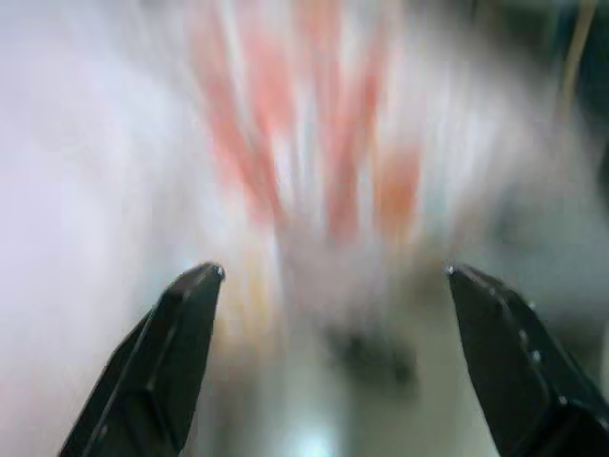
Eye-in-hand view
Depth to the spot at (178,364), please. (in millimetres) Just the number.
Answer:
77
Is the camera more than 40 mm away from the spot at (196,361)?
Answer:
yes
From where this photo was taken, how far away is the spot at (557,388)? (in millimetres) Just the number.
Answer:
64
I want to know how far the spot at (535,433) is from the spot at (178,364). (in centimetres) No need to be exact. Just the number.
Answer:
7
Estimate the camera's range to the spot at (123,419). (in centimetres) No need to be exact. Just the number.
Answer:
6
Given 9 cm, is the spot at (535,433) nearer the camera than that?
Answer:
yes
